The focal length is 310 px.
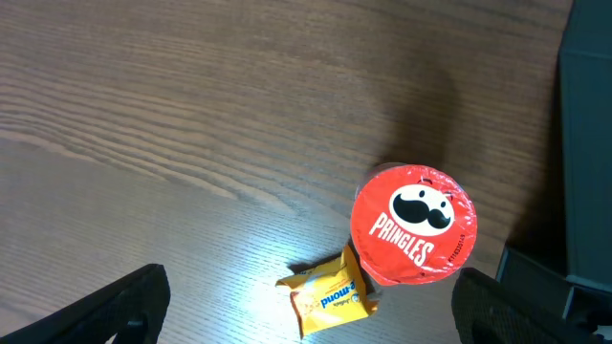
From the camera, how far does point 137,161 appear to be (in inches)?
12.55

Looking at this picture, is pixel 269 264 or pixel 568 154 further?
pixel 269 264

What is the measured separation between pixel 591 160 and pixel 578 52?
0.097 m

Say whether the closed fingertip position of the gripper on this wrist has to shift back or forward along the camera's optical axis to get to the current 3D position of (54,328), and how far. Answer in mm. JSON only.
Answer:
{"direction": "back", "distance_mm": 38}

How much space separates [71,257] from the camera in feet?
1.107

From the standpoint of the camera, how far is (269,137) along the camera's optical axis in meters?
0.294

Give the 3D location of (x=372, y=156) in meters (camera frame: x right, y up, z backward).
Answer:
(0.057, 0.014, -0.278)

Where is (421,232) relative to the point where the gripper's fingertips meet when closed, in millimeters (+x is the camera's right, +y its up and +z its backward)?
(67, -1, -85)

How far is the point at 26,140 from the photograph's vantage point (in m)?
0.342

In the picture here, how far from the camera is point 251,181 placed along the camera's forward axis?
0.298m

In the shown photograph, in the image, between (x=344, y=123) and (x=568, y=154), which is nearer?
(x=568, y=154)

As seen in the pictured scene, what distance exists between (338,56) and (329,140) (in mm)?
76

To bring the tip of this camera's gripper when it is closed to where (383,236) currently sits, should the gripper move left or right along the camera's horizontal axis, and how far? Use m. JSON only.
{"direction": "right", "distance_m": 0.045}

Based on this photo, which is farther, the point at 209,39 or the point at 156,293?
the point at 209,39

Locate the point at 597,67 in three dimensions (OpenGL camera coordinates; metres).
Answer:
(0.228, 0.083, -0.243)

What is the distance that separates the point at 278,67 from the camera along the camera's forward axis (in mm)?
290

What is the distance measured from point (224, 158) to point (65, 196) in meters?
0.191

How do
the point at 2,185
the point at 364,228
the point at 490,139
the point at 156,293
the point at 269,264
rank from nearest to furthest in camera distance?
the point at 156,293 → the point at 364,228 → the point at 490,139 → the point at 269,264 → the point at 2,185

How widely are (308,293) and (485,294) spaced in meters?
0.204

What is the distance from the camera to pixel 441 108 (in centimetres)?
26.7

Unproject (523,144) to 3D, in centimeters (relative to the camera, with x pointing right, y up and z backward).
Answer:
(17.9, 2.3, -25.7)

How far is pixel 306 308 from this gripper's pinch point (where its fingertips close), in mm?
190

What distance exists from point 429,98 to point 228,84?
0.611 ft

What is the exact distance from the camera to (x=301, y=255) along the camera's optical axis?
11.53 inches

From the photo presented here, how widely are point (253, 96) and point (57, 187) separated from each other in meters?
0.244

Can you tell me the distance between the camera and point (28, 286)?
349mm

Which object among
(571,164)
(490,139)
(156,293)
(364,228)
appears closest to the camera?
(156,293)
